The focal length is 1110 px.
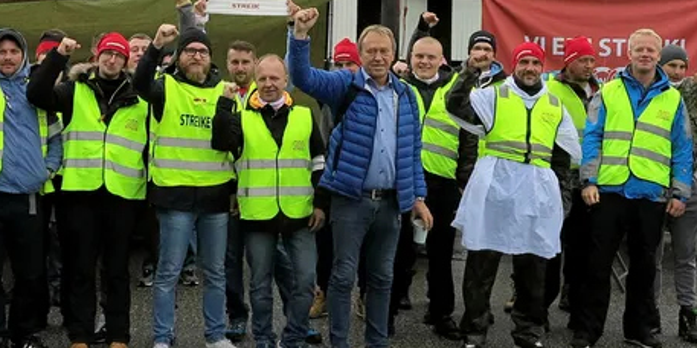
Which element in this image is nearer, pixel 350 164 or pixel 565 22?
pixel 350 164

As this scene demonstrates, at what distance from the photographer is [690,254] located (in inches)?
283

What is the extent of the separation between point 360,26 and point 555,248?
193 inches

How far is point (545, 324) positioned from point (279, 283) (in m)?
1.74

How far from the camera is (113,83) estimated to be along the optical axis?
6186 mm

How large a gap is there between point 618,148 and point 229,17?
368cm

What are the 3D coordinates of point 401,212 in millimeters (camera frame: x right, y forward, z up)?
(291, 6121, -212)

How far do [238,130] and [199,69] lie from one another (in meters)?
0.47

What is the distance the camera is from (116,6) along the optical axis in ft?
29.7

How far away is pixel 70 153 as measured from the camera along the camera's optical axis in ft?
19.9

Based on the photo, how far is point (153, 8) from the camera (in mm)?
9072

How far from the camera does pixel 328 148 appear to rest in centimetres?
608

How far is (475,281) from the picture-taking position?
6531 mm

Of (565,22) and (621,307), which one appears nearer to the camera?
(621,307)

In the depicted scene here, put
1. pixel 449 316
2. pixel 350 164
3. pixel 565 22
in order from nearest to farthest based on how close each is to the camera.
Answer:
pixel 350 164 → pixel 449 316 → pixel 565 22

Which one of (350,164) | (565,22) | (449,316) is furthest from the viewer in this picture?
(565,22)

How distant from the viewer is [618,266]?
906 centimetres

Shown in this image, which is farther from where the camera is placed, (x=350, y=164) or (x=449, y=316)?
(x=449, y=316)

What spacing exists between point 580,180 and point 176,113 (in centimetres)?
255

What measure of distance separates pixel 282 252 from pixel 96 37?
3325 millimetres

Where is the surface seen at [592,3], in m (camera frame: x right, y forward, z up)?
(2.03, 9.28, 1.42)

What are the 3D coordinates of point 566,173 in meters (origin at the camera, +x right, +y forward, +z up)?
(1.33, 6.85, 0.01)

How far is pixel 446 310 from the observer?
6.98 metres
